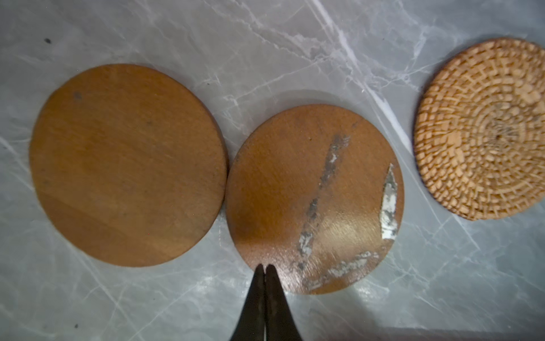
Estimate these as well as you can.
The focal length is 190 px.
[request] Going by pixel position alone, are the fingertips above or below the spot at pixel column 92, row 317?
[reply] above
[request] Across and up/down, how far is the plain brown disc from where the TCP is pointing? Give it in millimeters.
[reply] left by 79 mm, up by 38 mm
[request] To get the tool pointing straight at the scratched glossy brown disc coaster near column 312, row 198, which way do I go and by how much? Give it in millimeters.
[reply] right by 30 mm, up by 20 mm
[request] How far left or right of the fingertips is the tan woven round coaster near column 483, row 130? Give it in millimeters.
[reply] right by 139 mm
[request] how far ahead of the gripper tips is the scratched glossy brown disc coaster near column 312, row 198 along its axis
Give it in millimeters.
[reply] 33 mm
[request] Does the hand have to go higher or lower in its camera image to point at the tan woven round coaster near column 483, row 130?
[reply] up
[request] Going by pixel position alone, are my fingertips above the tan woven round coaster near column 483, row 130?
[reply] no
